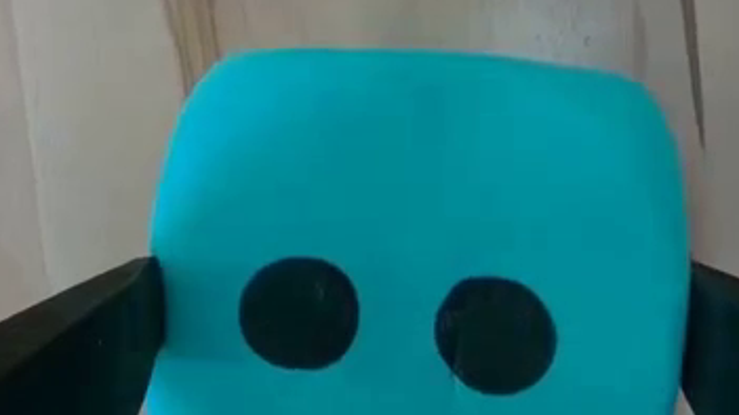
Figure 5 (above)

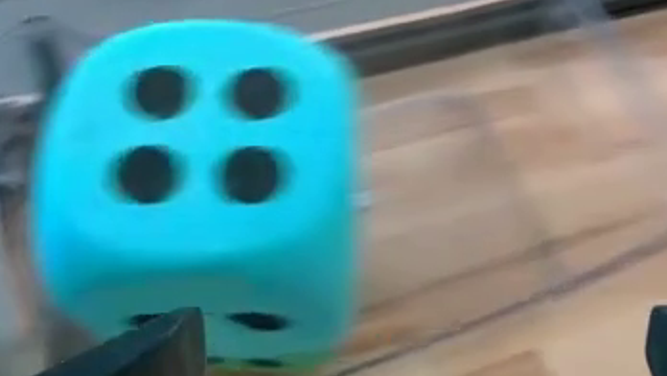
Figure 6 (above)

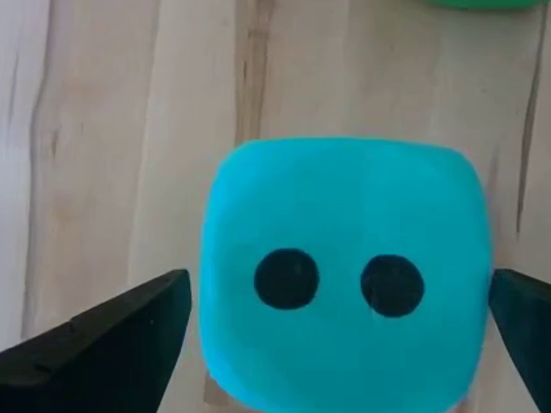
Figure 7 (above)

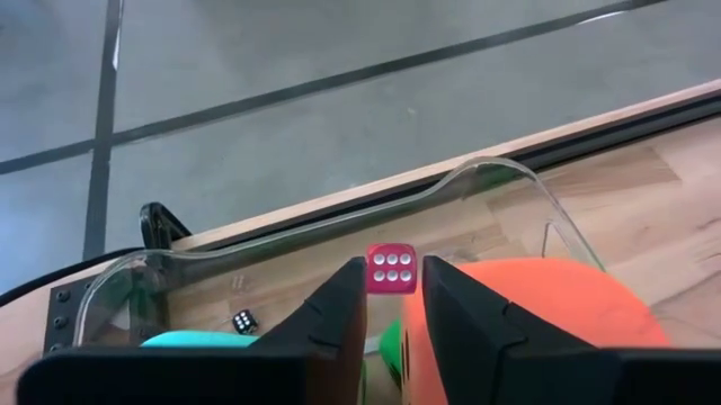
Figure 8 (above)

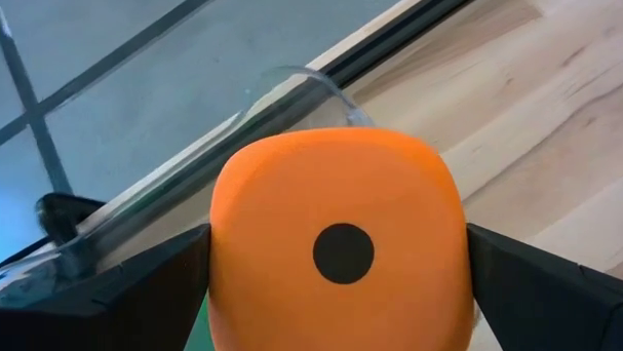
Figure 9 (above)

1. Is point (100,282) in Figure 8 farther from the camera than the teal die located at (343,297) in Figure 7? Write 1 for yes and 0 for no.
1
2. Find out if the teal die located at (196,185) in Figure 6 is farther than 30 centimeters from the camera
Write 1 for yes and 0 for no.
0
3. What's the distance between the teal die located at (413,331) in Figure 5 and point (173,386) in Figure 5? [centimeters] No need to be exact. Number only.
4
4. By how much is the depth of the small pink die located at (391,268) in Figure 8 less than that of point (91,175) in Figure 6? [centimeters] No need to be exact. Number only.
6
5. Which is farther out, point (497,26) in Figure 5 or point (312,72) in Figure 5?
point (497,26) in Figure 5
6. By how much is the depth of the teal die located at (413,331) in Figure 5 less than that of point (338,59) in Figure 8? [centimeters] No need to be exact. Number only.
158
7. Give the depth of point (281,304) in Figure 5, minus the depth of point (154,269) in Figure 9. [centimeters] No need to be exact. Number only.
4
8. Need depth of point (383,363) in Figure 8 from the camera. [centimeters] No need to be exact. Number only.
25
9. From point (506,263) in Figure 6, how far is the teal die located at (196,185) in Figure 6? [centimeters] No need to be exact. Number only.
21
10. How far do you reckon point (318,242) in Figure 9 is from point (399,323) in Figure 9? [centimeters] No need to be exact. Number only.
3
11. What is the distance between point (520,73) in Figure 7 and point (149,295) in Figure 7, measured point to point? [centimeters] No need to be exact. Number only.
18
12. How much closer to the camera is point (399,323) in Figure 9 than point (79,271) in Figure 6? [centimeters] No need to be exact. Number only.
7
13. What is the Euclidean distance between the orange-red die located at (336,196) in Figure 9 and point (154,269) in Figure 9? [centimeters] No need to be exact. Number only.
5
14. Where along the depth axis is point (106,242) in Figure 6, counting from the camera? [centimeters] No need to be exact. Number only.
16
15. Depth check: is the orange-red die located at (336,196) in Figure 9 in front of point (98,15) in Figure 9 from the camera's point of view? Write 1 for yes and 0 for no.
1
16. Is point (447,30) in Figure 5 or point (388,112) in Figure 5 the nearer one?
point (388,112) in Figure 5
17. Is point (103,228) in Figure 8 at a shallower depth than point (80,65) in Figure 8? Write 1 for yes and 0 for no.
1
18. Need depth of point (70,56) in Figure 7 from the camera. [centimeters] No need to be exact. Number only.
21
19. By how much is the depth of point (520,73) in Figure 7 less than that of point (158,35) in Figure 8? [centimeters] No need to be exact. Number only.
168
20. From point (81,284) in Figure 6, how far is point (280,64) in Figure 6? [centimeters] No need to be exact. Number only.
8
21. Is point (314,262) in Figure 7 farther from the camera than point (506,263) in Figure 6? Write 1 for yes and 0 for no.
0
